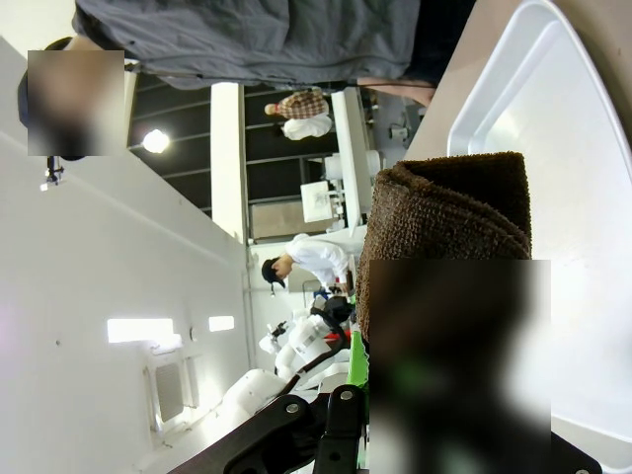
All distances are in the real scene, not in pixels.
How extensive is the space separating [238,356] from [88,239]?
10.536 feet

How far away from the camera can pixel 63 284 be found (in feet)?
5.715

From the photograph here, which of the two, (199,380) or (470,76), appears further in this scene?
(199,380)

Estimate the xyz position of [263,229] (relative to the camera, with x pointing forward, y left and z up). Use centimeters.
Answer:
(607.8, 80.8, 30.9)

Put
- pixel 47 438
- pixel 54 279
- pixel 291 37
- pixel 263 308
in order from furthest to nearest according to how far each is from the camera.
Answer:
pixel 263 308 → pixel 54 279 → pixel 47 438 → pixel 291 37

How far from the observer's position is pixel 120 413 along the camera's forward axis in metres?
2.007

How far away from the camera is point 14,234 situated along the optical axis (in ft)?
4.525

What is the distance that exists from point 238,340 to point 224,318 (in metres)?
0.583

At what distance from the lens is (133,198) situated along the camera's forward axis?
2.714m

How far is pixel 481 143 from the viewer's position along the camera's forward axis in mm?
389

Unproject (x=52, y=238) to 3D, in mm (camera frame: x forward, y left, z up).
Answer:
(1692, 1470, 53)

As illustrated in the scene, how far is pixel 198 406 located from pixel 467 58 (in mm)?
3646

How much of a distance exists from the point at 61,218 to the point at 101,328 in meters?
0.745

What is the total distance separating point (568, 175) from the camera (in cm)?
23.4

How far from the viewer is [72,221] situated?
1903 mm

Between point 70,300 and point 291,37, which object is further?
point 70,300

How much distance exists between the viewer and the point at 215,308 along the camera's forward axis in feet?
14.165

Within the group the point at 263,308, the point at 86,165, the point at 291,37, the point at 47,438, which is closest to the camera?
the point at 291,37

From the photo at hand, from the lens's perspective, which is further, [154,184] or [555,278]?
[154,184]

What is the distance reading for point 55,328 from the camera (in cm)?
159.7

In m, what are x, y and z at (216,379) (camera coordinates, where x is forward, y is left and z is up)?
(3.878, 1.083, -1.519)

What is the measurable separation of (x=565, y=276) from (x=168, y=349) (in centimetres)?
315.5

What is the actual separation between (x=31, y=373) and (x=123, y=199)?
1.596 m
